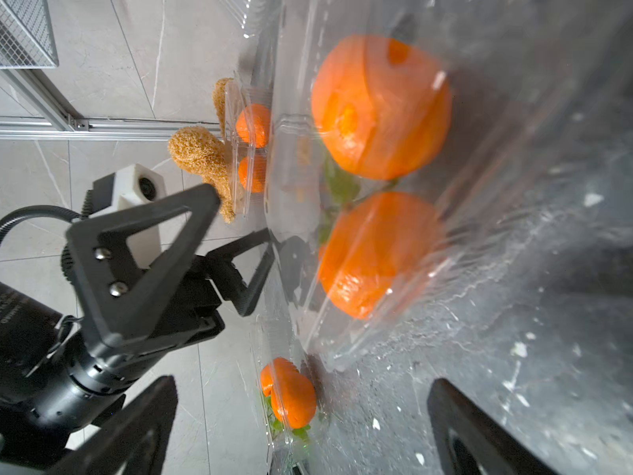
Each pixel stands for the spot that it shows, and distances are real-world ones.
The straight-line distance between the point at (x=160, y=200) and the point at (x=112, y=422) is 0.102 metres.
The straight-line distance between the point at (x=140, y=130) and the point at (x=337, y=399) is 0.730 metres.
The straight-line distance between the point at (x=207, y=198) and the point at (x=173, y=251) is 0.030 metres.
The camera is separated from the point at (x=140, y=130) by 0.659 metres.
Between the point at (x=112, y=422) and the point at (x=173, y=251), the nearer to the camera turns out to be the point at (x=112, y=422).
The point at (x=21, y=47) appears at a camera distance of 0.324 metres.
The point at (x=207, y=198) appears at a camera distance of 0.137 metres.
